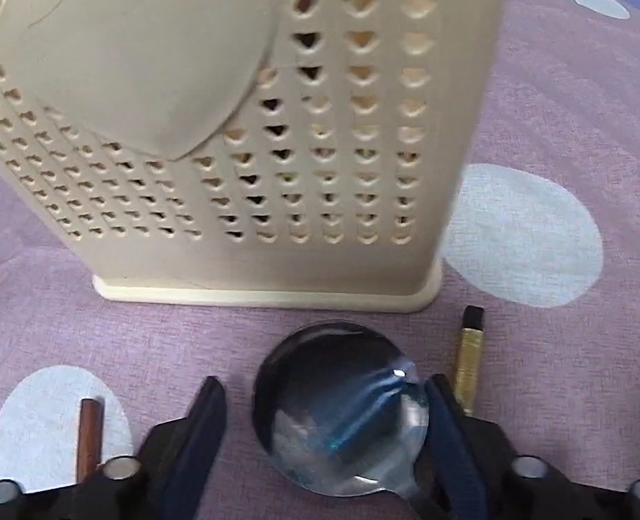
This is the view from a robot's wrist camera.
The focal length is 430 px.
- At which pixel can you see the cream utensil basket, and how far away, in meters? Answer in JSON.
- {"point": [211, 86], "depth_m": 0.072}
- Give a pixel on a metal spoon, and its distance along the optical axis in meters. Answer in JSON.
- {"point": [340, 429], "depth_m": 0.103}
